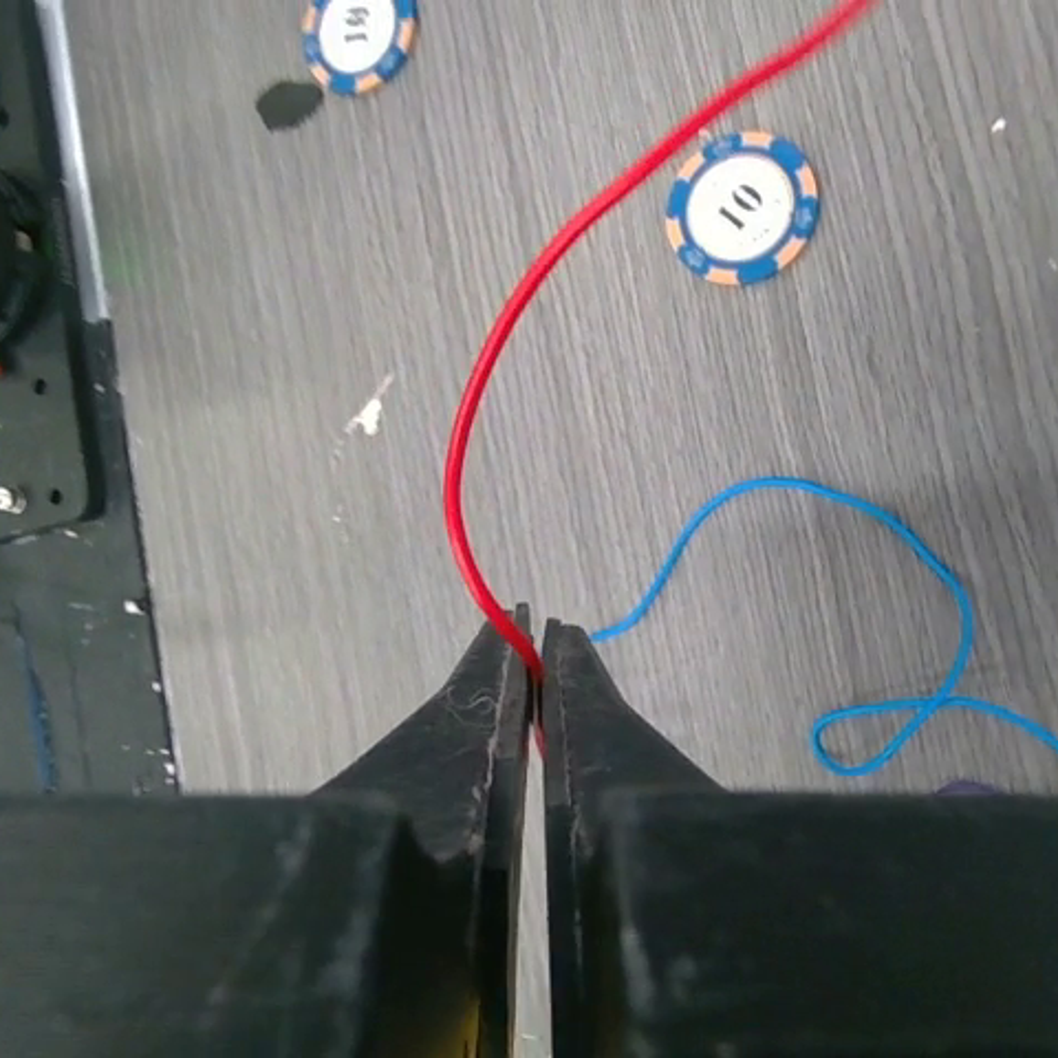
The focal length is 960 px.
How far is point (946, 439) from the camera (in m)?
0.235
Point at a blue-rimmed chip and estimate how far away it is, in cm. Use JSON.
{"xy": [746, 192], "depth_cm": 25.0}
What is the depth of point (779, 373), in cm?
25.0
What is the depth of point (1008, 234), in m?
0.229
